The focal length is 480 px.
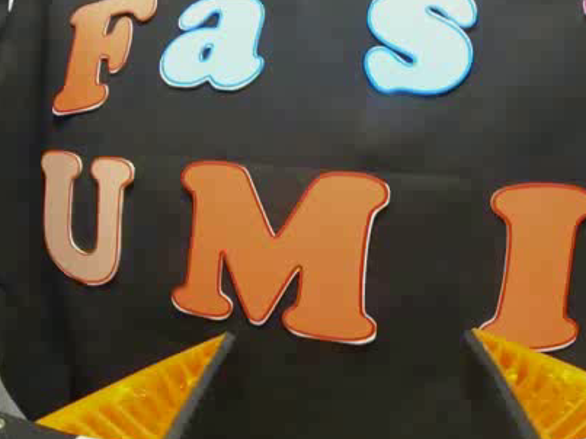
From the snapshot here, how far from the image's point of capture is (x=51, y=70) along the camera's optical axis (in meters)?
0.925

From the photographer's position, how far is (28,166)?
2.994ft

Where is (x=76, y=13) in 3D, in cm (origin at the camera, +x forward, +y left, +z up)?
(92.6, 53.7, 51.9)

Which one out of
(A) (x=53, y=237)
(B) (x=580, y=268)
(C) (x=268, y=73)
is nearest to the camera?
(B) (x=580, y=268)

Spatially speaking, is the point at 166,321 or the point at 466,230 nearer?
the point at 466,230

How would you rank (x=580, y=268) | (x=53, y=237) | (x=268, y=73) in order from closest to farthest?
1. (x=580, y=268)
2. (x=268, y=73)
3. (x=53, y=237)

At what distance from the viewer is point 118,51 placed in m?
0.868

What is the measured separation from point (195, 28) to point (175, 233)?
0.438 metres

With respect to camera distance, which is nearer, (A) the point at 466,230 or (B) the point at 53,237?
(A) the point at 466,230

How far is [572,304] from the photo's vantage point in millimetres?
607

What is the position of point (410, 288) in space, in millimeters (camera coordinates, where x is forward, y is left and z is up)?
(688, -174, -123)

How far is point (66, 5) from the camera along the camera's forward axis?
0.936 m

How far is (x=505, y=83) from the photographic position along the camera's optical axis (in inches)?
25.47

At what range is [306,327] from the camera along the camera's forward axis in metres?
0.738

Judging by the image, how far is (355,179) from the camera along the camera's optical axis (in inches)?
28.20

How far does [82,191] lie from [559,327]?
2.889 ft

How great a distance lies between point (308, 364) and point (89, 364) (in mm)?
443

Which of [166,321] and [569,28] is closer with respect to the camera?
[569,28]

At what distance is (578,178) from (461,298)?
0.892 feet

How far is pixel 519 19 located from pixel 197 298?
0.773 m

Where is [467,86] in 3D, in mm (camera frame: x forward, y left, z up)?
(666, -273, 230)

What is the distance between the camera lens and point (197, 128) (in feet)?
2.630

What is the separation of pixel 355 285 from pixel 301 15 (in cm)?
53.7
